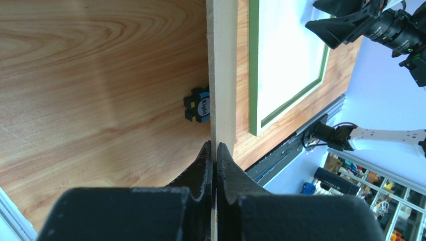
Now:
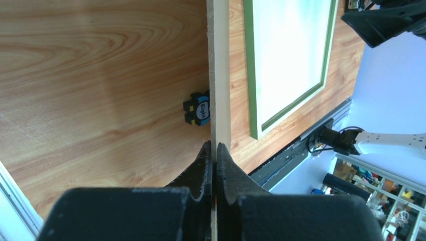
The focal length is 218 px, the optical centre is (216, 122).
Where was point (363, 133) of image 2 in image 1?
[358, 129]
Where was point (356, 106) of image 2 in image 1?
[349, 102]
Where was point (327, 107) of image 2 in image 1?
[323, 102]
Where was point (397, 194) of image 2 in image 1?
[379, 185]
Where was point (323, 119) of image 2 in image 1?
[318, 115]
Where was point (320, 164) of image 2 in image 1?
[313, 158]
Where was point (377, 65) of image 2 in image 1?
[372, 61]
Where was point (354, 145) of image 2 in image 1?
[349, 141]
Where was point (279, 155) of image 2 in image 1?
[275, 151]
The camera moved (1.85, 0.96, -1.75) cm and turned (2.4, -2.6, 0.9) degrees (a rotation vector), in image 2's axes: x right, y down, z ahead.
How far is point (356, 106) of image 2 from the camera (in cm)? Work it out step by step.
Match in image 1: (349, 102)
Lens distortion: small
Without the rotation = (349, 102) rotated by (-2.4, 2.6, -0.9) degrees = (362, 109)
Disparity in x = 362 - 356 = 6 px, too small to triangulate
Depth by eye: about 100.1 cm
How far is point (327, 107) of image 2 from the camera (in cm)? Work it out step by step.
Match in image 1: (323, 102)
Lens distortion: small
Without the rotation = (323, 102) rotated by (-2.4, 2.6, -0.9) degrees = (335, 109)
Disparity in x = 335 - 327 = 8 px, too small to triangulate
Depth by eye: about 80.8 cm
